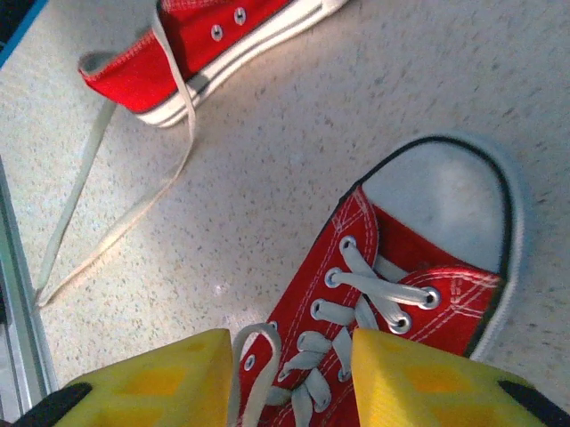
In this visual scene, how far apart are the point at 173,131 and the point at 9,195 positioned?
261 mm

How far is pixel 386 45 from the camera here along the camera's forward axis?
21.8 cm

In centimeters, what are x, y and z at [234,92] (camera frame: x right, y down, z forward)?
(-4.0, -9.7, 27.1)

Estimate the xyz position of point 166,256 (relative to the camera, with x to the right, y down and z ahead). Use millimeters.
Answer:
(-93, 31, 269)

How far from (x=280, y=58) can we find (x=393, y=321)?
20.1cm

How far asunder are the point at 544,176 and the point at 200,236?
211 mm

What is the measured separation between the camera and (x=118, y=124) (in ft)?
1.092

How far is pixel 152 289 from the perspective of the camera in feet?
0.882

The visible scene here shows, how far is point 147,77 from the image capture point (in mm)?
252

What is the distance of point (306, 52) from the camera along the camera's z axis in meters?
0.246

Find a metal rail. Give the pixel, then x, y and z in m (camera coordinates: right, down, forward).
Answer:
(18,294), at (-0.275, 0.079, 0.354)

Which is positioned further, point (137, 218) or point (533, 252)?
point (137, 218)

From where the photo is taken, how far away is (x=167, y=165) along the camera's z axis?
0.947 ft

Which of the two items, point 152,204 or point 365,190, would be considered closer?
point 365,190

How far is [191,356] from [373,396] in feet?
0.129

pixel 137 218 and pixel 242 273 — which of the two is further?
pixel 137 218

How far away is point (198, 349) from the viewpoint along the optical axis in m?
0.078

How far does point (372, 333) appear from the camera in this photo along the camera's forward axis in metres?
0.085
